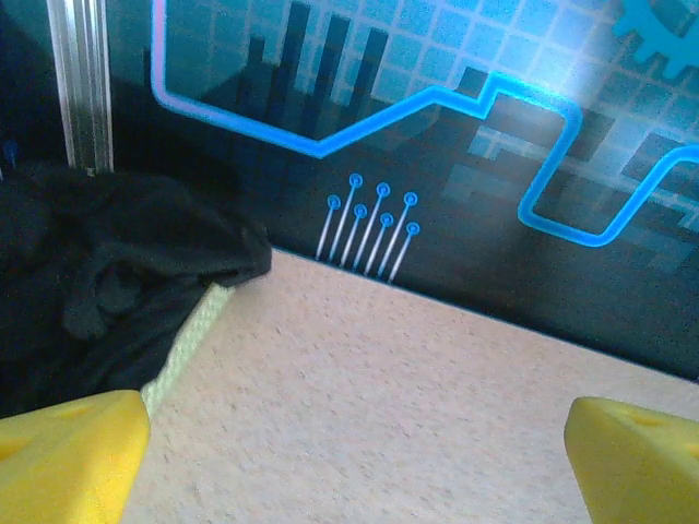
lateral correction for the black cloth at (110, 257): Left.
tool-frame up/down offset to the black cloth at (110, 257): 0.067 m down.
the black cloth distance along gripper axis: 0.210 m.
